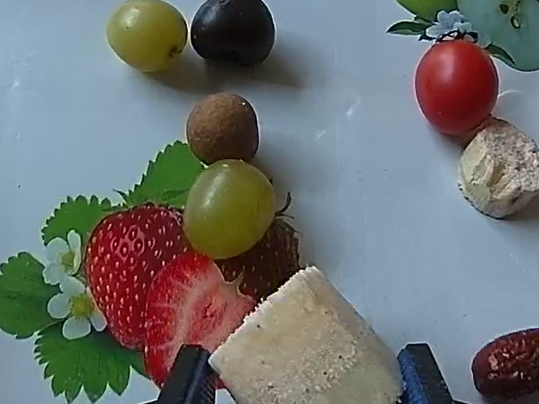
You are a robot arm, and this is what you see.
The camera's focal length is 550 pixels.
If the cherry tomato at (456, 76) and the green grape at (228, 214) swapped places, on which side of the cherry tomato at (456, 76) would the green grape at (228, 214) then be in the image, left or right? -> right
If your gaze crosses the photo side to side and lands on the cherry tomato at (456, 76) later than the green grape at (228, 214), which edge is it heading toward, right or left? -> right
